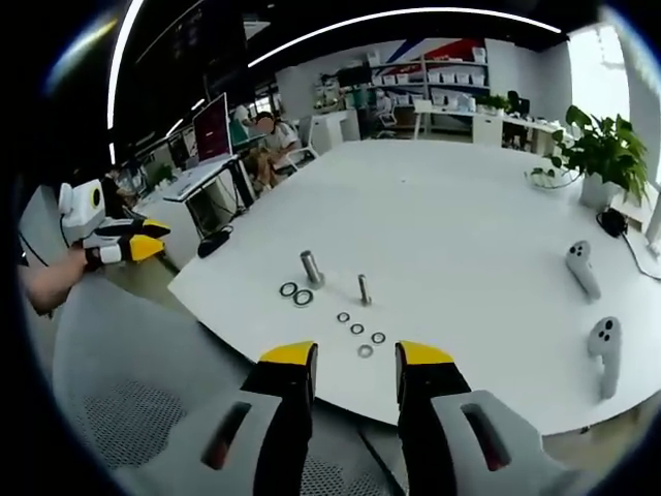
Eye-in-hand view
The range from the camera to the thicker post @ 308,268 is 13.7 inches.
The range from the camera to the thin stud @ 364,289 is 12.0 inches.
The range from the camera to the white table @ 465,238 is 15.4 inches.
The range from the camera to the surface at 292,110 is 184.6 inches.
